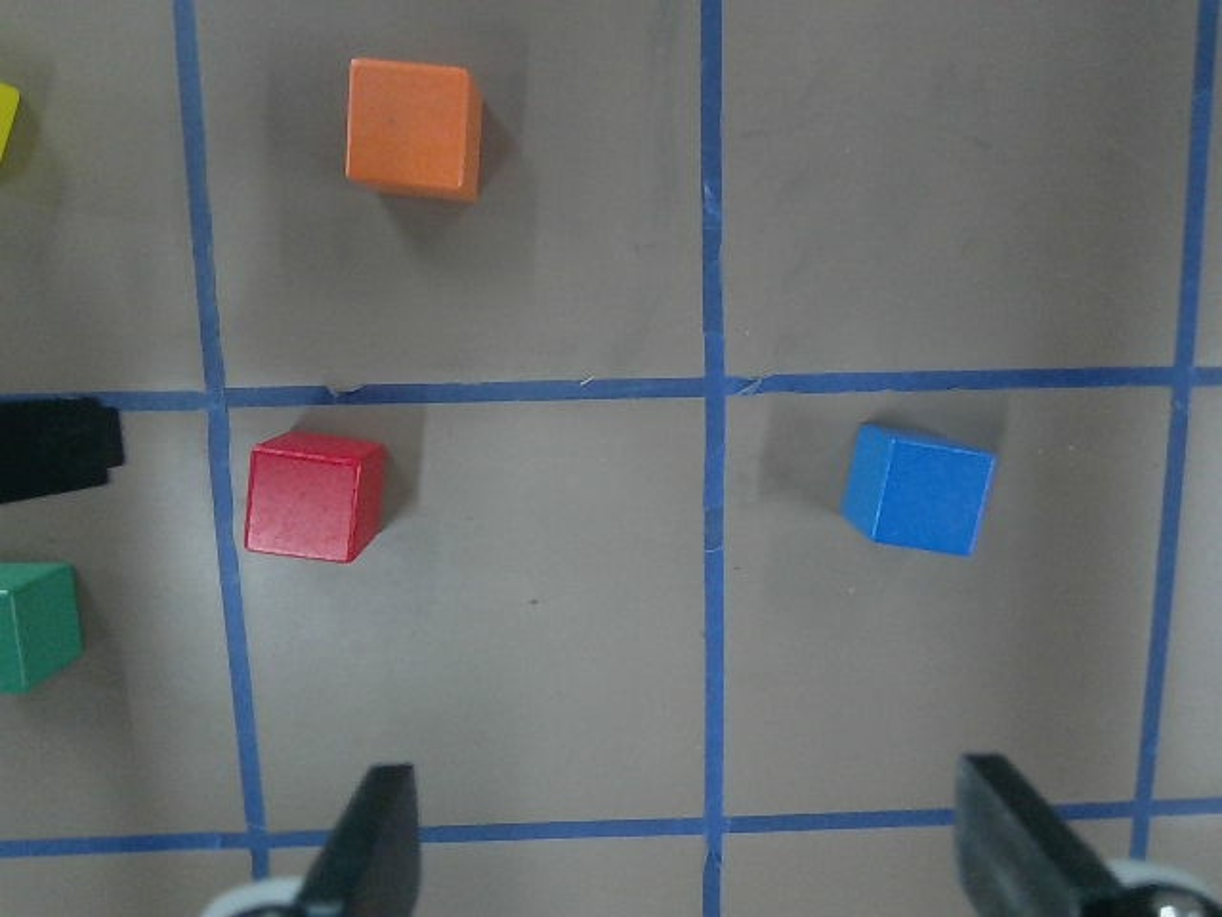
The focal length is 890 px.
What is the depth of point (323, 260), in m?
0.426
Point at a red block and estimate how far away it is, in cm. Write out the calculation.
Position in the image: (316, 486)
Opposite edges: (249, 490), (380, 503)
Size in the image = sqrt((380 - 249)^2 + (503 - 490)^2) = 132 px
Real size: about 6.1 cm
Distance = focal length * real size / size in the image = 890 * 6.1 / 132 = 41.1 cm
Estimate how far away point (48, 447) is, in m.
0.240
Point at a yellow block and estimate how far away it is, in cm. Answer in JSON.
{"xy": [10, 96], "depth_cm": 40.0}
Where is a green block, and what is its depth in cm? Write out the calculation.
Position in the image: (41, 621)
Opposite edges: (41, 564), (41, 681)
Size in the image = 681 - 564 = 117 px
Real size: about 5.6 cm
Distance = focal length * real size / size in the image = 890 * 5.6 / 117 = 42.6 cm
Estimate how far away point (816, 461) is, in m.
0.449
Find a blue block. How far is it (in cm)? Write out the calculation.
Position in the image: (919, 488)
Opposite edges: (850, 476), (984, 507)
Size in the image = sqrt((984 - 850)^2 + (507 - 476)^2) = 138 px
Real size: about 6.3 cm
Distance = focal length * real size / size in the image = 890 * 6.3 / 138 = 40.6 cm
